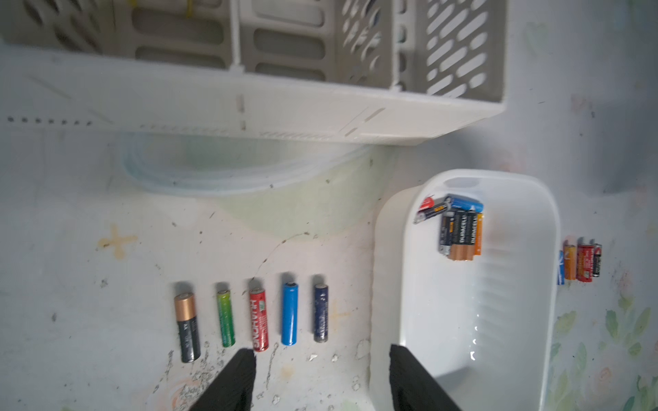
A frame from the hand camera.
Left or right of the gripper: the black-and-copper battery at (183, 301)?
The black-and-copper battery at (183, 301)? left.
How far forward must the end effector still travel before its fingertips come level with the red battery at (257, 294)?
3.1 inches forward.
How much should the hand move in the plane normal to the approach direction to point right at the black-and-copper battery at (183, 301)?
Go 4.1 inches left and 1.7 inches down.
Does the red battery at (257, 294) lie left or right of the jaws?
Left!
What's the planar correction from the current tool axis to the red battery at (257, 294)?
The gripper should go 2.1 inches left and 2.0 inches down.
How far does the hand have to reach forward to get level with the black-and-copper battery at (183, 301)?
Around 2.6 inches to go.
